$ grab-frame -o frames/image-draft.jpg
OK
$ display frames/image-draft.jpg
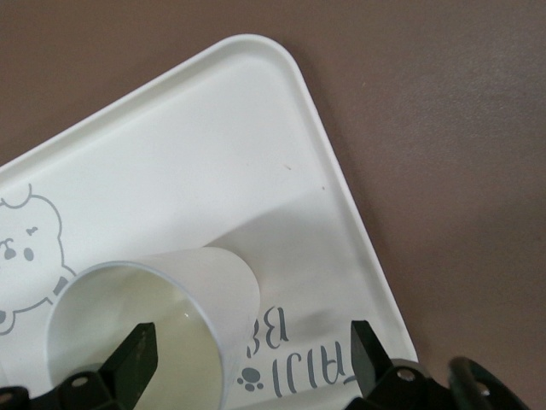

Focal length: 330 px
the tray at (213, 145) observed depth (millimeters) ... 194
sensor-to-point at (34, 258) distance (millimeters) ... 229
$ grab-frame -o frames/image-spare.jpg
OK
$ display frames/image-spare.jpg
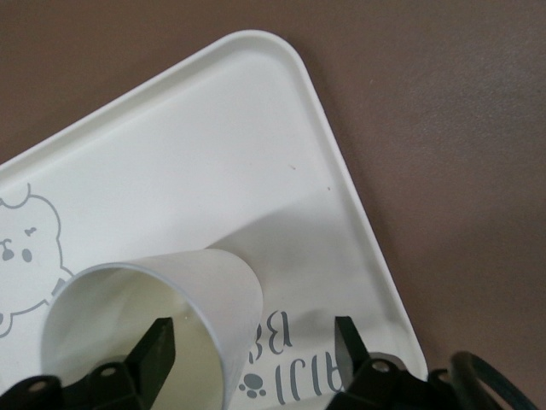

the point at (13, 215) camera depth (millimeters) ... 225
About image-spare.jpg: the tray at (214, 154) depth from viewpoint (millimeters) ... 190
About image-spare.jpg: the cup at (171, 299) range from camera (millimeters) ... 185
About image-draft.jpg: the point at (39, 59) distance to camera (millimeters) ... 219
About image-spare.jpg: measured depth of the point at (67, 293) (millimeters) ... 123
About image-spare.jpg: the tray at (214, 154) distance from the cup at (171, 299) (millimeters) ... 86
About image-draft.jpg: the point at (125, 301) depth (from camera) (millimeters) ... 160
